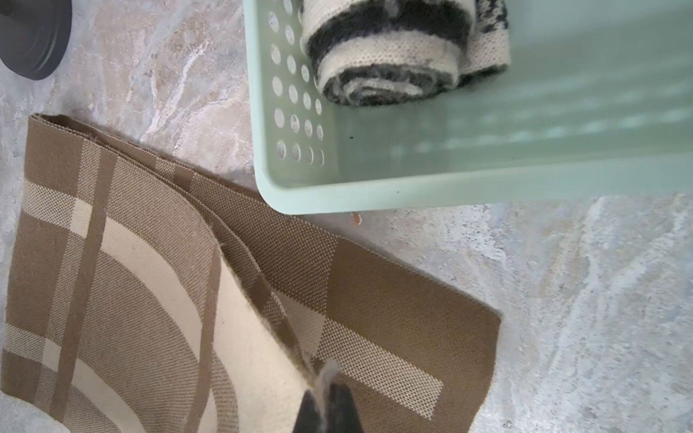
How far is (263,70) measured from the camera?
0.156m

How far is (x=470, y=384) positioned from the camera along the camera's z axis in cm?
21.5

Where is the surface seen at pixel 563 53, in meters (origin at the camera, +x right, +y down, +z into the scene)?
(0.117, -0.082, 0.182)

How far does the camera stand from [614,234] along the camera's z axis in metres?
0.186

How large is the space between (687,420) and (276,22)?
0.286 metres

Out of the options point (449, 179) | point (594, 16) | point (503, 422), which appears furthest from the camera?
point (503, 422)

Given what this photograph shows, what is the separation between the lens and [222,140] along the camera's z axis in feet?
0.886

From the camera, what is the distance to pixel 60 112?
0.339 meters

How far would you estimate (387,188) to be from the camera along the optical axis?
139mm

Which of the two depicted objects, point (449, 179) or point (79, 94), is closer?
point (449, 179)

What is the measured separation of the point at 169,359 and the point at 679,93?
38.7cm

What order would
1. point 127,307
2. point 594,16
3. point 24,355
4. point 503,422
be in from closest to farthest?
point 594,16, point 503,422, point 127,307, point 24,355

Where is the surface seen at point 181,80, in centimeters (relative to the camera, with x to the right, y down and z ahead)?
(-14.6, -11.2, 28.1)

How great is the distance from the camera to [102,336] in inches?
12.89

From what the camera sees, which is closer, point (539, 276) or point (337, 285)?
point (539, 276)

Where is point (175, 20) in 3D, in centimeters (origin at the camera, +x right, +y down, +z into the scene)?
(-15.1, -16.1, 27.8)

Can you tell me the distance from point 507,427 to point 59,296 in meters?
0.440

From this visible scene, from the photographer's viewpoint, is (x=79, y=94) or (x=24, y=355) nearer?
(x=79, y=94)

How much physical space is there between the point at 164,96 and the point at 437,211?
0.836ft

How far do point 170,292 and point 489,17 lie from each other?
0.303 m

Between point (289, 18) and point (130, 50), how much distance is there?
217 millimetres

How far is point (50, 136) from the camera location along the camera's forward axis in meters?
0.323

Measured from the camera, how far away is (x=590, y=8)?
0.578ft
